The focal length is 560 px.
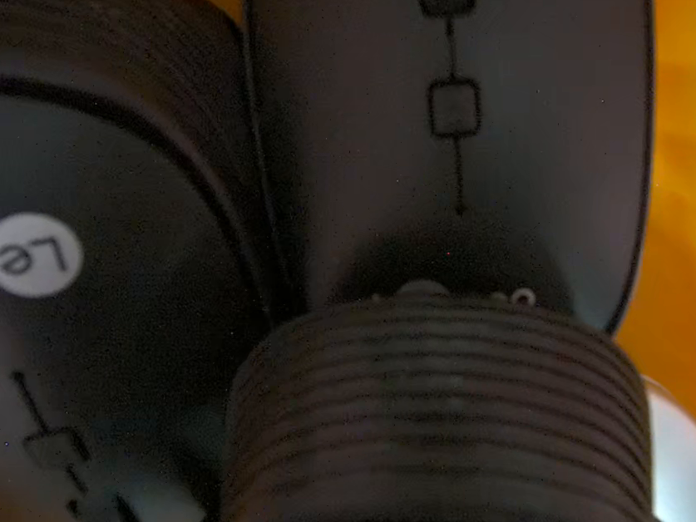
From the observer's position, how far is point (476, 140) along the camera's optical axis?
76mm

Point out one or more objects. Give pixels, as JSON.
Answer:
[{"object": "mouse", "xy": [437, 431]}]

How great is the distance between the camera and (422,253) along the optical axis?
3.12 inches

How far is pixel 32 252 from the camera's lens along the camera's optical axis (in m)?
0.07

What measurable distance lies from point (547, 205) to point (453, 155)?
0.02 meters

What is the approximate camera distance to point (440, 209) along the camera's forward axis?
0.255 feet

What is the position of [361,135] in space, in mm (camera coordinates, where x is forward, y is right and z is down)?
(77, 2, -16)

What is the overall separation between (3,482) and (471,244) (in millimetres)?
74

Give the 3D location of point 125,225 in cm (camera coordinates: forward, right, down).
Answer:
(7.3, -2.7, -0.4)

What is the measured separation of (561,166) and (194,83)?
2.03 inches

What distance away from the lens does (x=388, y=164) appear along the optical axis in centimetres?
7.7

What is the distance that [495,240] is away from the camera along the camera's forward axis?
0.08 metres

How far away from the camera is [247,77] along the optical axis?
0.08 m

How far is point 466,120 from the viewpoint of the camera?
7.5 centimetres
